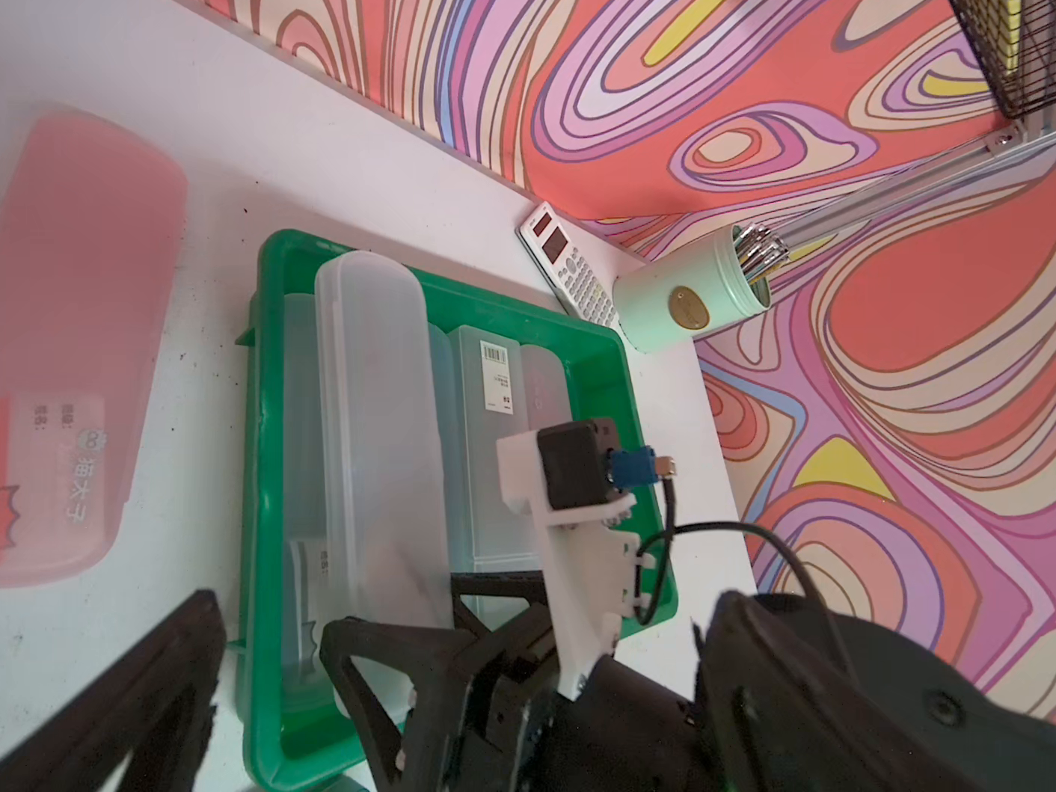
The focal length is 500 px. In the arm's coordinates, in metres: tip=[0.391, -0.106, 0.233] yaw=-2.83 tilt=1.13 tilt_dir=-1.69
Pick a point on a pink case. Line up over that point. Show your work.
Pink case: pixel (14, 490)
Spot straight below the gripper: (154, 624)
Error right in the picture ~ -0.068 m
Error up in the picture ~ 0.045 m
Picture right, in the arm's axes = (cos(yaw), sin(yaw)) = (cos(-2.83), sin(-2.83)) = (-0.952, -0.307)
Picture up, in the arm's axes = (-sin(yaw), cos(yaw)) = (0.307, -0.952)
Move = error right * picture right + error up * picture up = -0.068 * (-0.952, -0.307) + 0.045 * (0.307, -0.952) = (0.079, -0.022) m
Target = tip + move = (0.391, -0.106) + (0.079, -0.022) = (0.470, -0.128) m
Length of the move = sqrt(0.079**2 + (-0.022)**2) = 0.082 m
Lined up before the move (within 0.02 m)? 0.082 >= 0.02, so no
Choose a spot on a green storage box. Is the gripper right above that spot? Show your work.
Green storage box: pixel (298, 746)
Spot straight below the gripper: (154, 624)
Error right in the picture ~ 0.056 m
Error up in the picture ~ -0.044 m
Picture right, in the arm's axes = (cos(yaw), sin(yaw)) = (cos(-2.83), sin(-2.83)) = (-0.952, -0.307)
Picture up, in the arm's axes = (-sin(yaw), cos(yaw)) = (0.307, -0.952)
Move = error right * picture right + error up * picture up = 0.056 * (-0.952, -0.307) + (-0.044) * (0.307, -0.952) = (-0.067, 0.025) m
Target = tip + move = (0.391, -0.106) + (-0.067, 0.025) = (0.324, -0.081) m
Length of the move = sqrt((-0.067)**2 + 0.025**2) = 0.072 m
Lined up (within 0.02 m)? 0.072 >= 0.02, so no
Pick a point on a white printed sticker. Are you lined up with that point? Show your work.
White printed sticker: pixel (493, 354)
Spot straight below the gripper: (154, 624)
Error right in the picture ~ 0.199 m
Error up in the picture ~ 0.186 m
Picture right, in the arm's axes = (cos(yaw), sin(yaw)) = (cos(-2.83), sin(-2.83)) = (-0.952, -0.307)
Picture up, in the arm's axes = (-sin(yaw), cos(yaw)) = (0.307, -0.952)
Move = error right * picture right + error up * picture up = 0.199 * (-0.952, -0.307) + 0.186 * (0.307, -0.952) = (-0.132, -0.238) m
Target = tip + move = (0.391, -0.106) + (-0.132, -0.238) = (0.259, -0.344) m
Length of the move = sqrt((-0.132)**2 + (-0.238)**2) = 0.272 m
Lined up (within 0.02 m)? 0.272 >= 0.02, so no
